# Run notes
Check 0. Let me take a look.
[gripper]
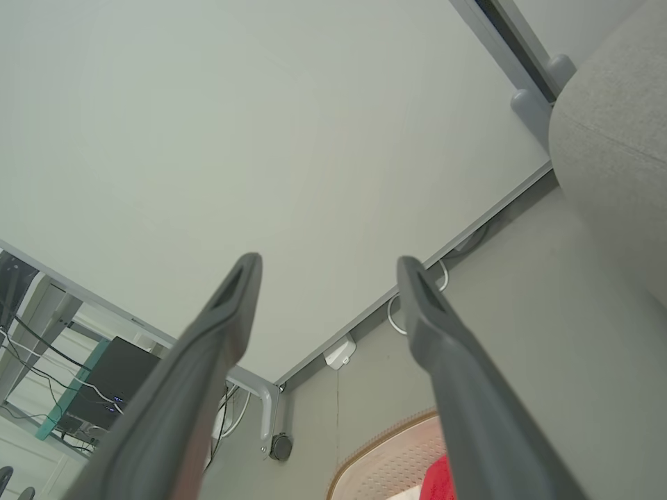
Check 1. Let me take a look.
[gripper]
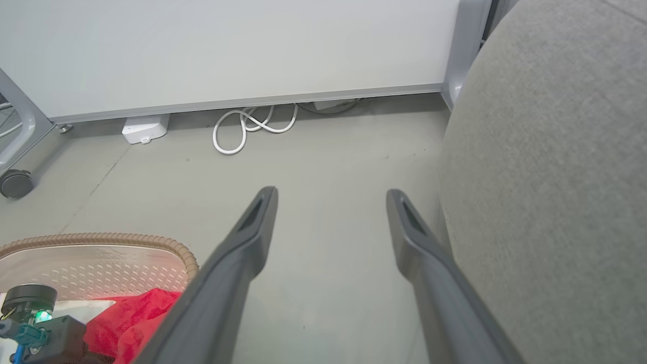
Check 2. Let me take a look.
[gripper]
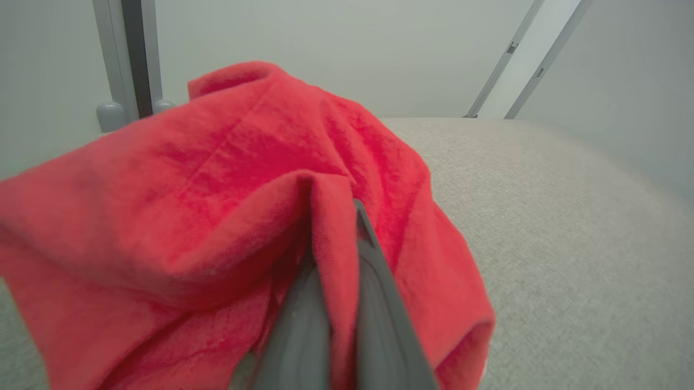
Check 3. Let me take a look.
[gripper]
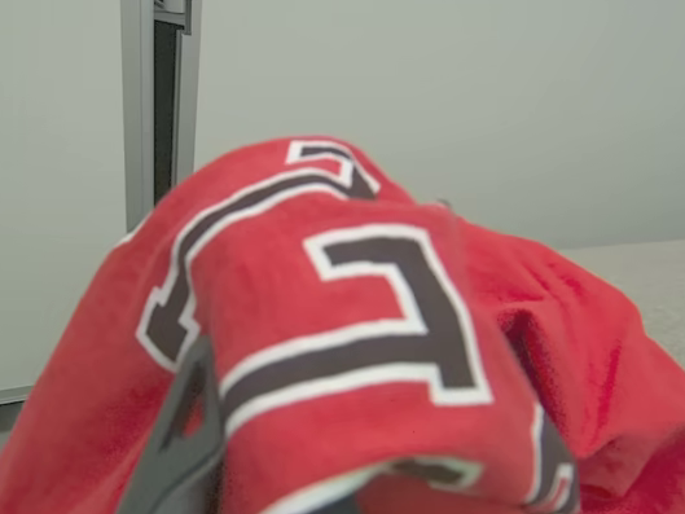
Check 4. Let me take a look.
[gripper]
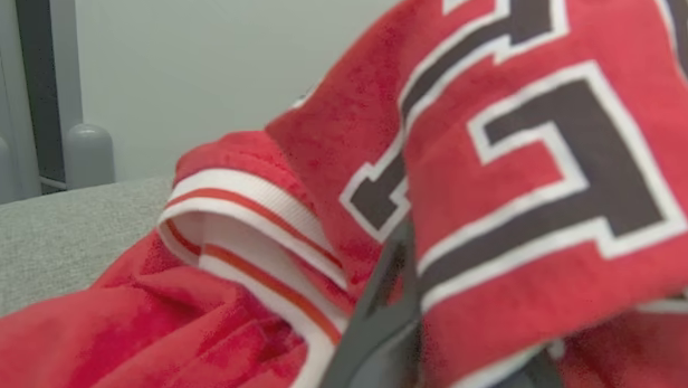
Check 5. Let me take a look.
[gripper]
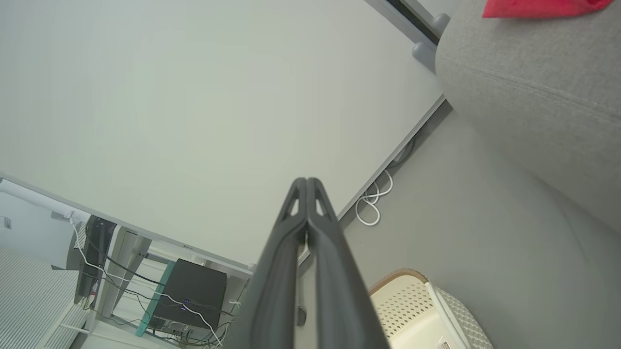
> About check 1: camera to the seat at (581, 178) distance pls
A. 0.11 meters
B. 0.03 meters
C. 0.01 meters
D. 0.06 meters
A
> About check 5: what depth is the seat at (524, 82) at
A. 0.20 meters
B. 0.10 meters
A
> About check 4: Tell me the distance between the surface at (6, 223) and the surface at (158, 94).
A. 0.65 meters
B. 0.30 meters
B
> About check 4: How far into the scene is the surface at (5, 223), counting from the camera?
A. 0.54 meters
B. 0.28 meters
B
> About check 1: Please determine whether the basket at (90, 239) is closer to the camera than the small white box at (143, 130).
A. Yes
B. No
A
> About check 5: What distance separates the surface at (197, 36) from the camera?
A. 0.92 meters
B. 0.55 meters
B
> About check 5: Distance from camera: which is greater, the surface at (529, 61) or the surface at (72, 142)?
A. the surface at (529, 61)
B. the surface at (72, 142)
B
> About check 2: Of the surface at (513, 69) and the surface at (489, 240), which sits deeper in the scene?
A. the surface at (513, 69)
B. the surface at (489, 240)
A
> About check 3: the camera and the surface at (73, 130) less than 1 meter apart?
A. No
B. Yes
B
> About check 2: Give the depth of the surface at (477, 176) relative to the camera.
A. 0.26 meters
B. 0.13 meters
A
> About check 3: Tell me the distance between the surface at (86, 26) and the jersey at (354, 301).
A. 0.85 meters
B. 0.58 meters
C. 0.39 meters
B
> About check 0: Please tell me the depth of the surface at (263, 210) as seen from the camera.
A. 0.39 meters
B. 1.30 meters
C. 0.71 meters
C
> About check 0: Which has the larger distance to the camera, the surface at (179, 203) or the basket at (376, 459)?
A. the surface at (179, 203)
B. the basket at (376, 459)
A
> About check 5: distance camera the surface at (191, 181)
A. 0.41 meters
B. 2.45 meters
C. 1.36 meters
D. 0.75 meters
D
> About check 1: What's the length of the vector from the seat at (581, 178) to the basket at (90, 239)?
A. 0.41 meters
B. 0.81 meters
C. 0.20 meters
A
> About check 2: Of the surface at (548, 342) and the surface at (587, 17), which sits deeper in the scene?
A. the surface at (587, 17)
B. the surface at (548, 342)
A
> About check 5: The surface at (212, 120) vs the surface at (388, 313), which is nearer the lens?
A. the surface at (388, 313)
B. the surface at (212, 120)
A
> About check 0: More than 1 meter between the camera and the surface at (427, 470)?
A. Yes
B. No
B
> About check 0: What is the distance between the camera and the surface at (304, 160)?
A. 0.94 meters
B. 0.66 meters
B
